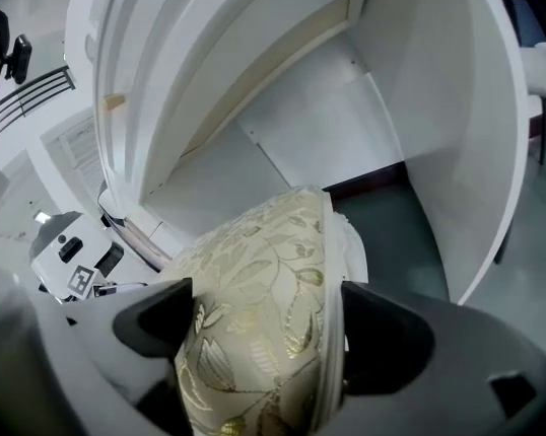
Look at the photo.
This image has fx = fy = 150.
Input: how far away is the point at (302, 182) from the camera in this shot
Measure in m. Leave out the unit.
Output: 0.793
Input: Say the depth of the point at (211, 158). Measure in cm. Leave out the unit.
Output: 50.7
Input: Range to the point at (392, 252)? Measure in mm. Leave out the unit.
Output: 497
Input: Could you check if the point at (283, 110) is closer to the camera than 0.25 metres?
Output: No
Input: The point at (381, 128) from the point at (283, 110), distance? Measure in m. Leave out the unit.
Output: 0.408
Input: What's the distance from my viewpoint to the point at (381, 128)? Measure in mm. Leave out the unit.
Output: 484
